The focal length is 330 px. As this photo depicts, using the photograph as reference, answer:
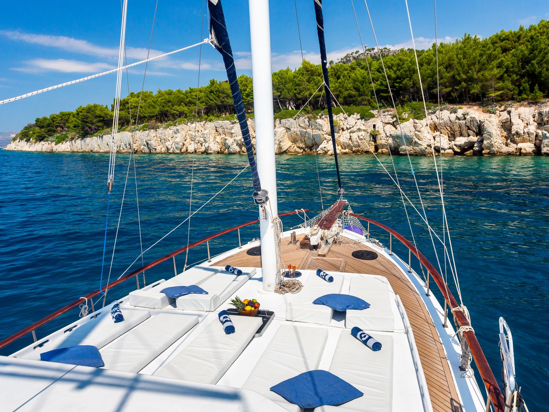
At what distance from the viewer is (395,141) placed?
57563 millimetres

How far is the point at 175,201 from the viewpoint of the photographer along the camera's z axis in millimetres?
31199

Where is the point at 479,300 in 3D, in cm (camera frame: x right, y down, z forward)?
(742, 341, 1148)

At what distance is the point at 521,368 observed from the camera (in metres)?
8.12

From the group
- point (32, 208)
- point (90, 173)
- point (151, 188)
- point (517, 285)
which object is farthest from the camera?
point (90, 173)

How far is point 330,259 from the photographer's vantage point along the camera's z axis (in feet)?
36.7

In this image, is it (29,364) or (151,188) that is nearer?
(29,364)

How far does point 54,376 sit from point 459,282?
45.8 feet

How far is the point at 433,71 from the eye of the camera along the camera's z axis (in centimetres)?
5951

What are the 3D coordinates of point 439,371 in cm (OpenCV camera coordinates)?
(293, 292, 560)

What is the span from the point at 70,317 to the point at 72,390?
12250 millimetres

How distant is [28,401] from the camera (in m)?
2.47

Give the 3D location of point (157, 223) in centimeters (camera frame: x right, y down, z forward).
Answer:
(-841, 130, 2429)

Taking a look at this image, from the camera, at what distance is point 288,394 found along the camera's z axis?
434 cm

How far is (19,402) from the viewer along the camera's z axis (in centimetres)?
247

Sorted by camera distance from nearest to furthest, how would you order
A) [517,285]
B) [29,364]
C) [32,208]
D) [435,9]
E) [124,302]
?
[29,364]
[435,9]
[124,302]
[517,285]
[32,208]

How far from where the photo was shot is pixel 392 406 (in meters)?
4.67

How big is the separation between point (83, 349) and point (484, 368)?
19.6 feet

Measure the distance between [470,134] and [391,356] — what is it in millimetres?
58785

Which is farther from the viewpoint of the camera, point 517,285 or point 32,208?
point 32,208

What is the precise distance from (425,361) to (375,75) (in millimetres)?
69629

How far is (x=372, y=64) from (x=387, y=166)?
31.0 metres
